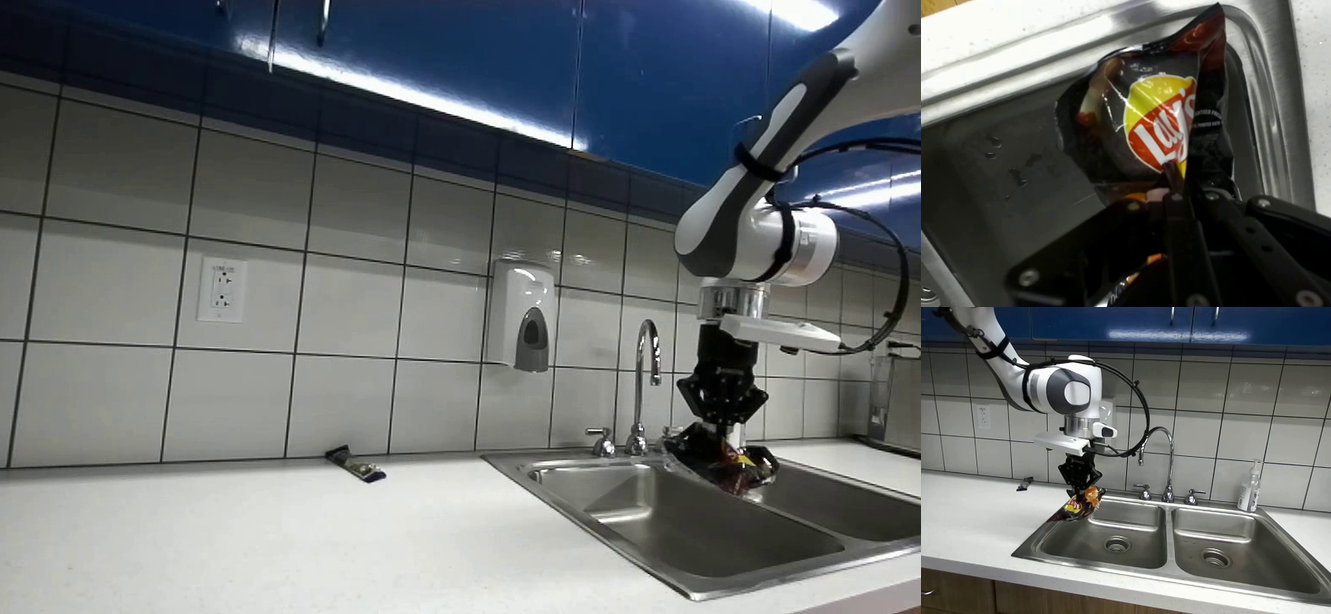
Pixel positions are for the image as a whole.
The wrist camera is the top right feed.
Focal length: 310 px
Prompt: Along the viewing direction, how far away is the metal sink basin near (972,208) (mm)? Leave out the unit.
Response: 416

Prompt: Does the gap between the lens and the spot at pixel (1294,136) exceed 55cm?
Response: nope

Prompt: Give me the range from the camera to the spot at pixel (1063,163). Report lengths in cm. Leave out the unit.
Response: 44.5

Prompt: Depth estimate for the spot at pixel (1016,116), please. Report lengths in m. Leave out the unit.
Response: 0.410

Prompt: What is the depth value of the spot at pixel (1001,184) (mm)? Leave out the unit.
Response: 445

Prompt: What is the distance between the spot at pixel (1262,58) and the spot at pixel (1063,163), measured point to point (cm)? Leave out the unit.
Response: 28.6

